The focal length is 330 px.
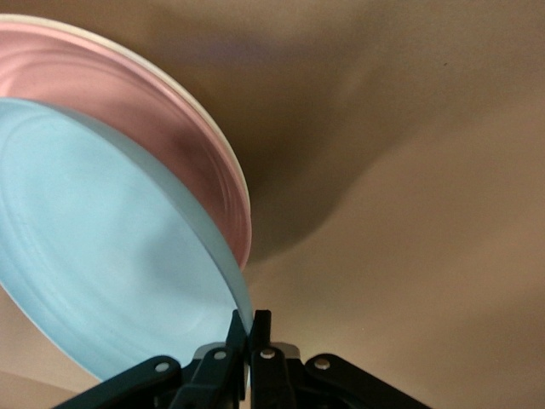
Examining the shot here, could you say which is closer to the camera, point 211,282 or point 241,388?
point 241,388

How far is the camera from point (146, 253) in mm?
184

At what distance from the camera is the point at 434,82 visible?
5.84 inches

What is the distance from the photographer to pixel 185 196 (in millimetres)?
126

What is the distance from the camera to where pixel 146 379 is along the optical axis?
0.10m

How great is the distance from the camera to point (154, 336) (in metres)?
0.20

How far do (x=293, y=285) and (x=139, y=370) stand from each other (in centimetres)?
15.4

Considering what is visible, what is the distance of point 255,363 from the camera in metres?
0.11

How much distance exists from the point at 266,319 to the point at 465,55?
0.14m

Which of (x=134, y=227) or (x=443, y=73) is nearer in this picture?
(x=443, y=73)

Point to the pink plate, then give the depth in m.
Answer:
(153, 111), 0.165 m

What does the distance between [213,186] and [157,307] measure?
0.08m

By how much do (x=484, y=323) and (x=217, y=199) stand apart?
0.774 feet

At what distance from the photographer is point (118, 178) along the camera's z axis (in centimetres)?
15.4

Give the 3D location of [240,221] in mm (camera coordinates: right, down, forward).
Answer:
(-19, 9, 186)

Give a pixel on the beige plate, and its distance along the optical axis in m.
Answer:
(223,141), 0.169 m

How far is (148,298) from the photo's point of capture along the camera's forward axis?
201 millimetres

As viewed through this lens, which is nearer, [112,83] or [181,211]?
[181,211]

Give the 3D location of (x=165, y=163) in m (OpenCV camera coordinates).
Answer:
(-0.060, -0.023, 0.180)
